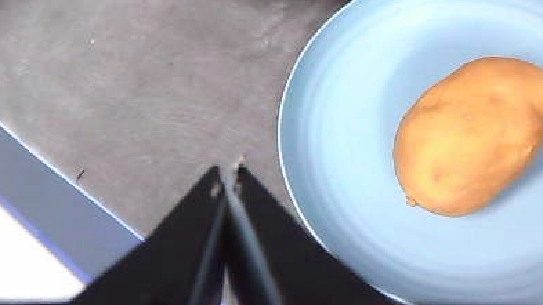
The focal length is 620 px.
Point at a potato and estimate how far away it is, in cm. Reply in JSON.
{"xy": [475, 129], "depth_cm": 30.4}
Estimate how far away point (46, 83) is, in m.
0.484
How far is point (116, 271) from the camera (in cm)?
8.7
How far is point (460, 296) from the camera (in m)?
0.323
